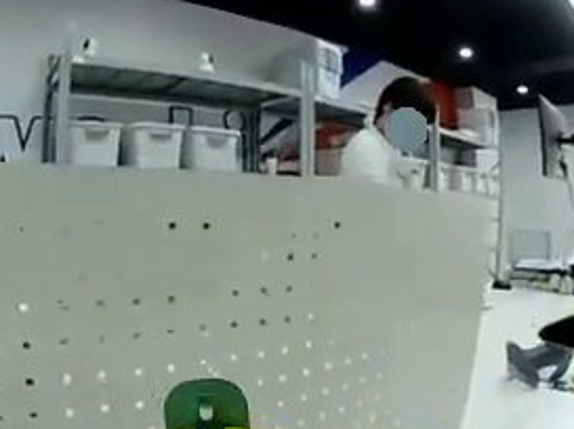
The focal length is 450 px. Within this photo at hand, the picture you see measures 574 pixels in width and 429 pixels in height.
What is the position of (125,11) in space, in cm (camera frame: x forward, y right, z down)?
(263.4, -104.0, -138.7)

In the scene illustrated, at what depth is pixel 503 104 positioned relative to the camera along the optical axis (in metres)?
5.658

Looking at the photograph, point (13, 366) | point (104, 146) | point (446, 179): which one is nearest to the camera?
point (13, 366)

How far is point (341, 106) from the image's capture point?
301.8 centimetres

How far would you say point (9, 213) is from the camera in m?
0.231

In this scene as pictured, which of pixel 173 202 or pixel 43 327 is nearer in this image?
pixel 43 327

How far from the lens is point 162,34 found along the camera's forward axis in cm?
280.8

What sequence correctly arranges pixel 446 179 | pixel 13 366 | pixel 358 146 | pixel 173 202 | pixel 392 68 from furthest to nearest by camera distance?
1. pixel 392 68
2. pixel 446 179
3. pixel 358 146
4. pixel 173 202
5. pixel 13 366

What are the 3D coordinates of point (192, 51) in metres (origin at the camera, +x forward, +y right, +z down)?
(2.952, -0.638, -1.160)

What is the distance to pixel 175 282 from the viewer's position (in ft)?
0.986

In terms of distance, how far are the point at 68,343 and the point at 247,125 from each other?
307.3 centimetres

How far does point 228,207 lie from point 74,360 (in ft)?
0.507

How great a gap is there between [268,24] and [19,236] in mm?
3512

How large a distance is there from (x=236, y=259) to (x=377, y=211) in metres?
0.161

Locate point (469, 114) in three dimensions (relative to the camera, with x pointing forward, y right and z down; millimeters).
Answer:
(4801, 2170, -1142)

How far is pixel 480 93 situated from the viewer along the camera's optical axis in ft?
16.566

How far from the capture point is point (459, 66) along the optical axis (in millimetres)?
4634

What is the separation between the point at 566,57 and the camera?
418.5 centimetres

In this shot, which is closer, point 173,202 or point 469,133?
point 173,202

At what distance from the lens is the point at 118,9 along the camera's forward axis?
2.604m

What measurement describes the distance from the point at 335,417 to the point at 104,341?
247mm

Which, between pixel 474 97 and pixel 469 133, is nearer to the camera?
pixel 469 133
